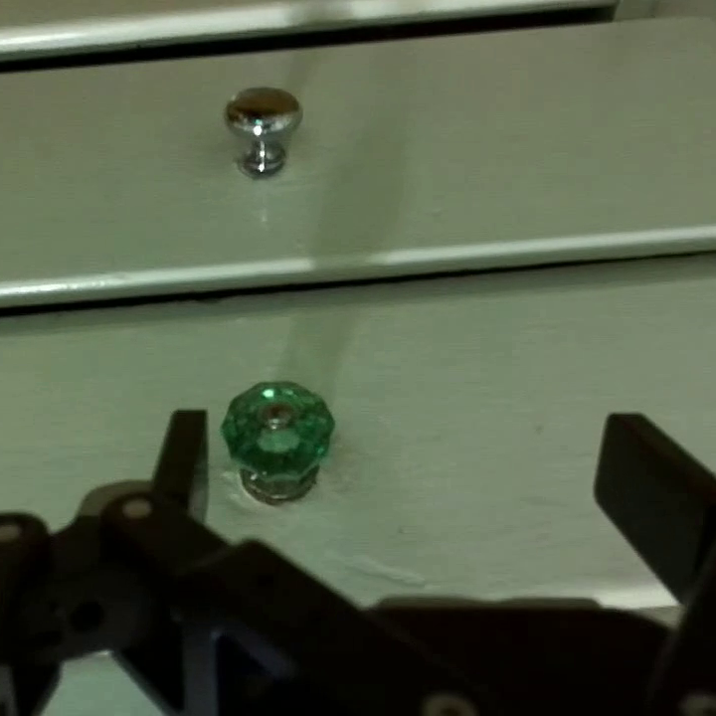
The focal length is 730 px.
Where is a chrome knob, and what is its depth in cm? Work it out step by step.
Pixel: (263, 130)
Edge pixels: (254, 87), (280, 168)
Size in the image = √((280 − 254)² + (168 − 87)²) = 85 px
True size ≈ 3.2 cm
Depth = focal length × true size / size in the image = 730 × 3.2 / 85 = 27.5 cm
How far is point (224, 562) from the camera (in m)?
0.09
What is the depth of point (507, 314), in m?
0.24
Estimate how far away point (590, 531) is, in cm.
19.7
